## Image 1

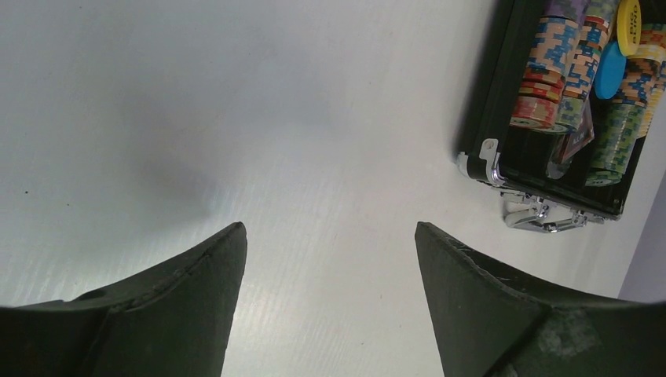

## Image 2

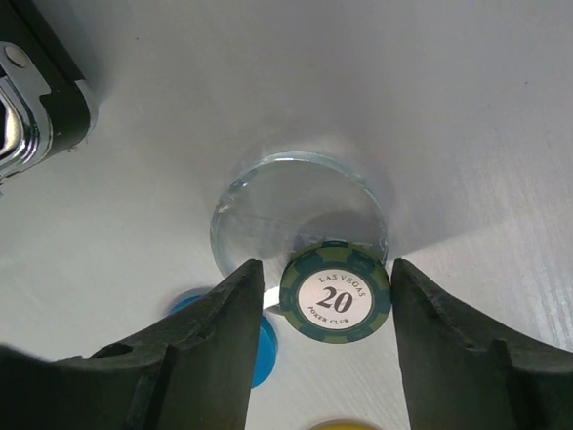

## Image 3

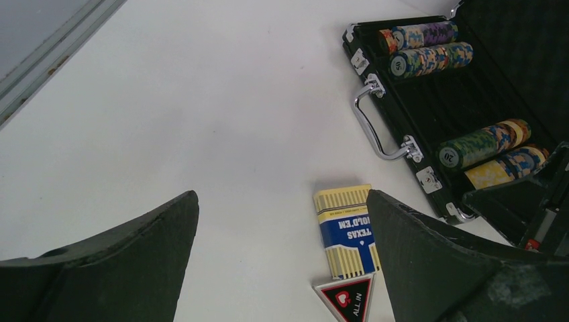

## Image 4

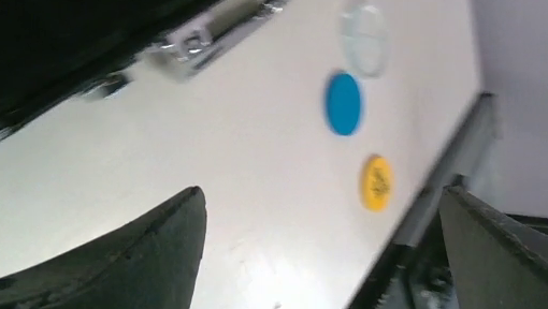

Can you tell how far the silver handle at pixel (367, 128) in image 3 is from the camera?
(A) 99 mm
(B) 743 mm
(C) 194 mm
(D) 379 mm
(D)
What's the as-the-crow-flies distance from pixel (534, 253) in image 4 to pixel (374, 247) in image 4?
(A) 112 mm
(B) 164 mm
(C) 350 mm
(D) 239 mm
(C)
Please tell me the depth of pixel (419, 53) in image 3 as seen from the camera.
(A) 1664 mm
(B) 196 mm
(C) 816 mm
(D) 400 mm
(D)
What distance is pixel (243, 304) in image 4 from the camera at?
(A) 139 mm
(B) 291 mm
(B)
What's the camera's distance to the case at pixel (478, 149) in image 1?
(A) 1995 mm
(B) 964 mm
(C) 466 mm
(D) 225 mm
(D)
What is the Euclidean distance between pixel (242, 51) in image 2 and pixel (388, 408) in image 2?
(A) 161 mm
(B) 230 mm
(A)
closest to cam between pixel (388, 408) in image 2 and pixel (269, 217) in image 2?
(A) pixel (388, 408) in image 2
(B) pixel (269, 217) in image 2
(B)
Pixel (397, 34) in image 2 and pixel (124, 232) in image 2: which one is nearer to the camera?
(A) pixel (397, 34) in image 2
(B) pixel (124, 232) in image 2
(A)
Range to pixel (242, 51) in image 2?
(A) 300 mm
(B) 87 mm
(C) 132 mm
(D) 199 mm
(C)
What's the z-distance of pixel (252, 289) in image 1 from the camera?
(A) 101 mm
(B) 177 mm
(B)
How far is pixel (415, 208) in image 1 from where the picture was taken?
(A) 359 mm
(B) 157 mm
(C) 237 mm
(C)
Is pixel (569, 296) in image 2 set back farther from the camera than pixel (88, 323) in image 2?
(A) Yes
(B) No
(B)
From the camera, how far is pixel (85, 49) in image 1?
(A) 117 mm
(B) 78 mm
(A)
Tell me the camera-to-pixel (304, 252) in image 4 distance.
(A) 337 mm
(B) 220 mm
(A)
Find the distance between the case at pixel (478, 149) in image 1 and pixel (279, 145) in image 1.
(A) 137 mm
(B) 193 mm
(A)
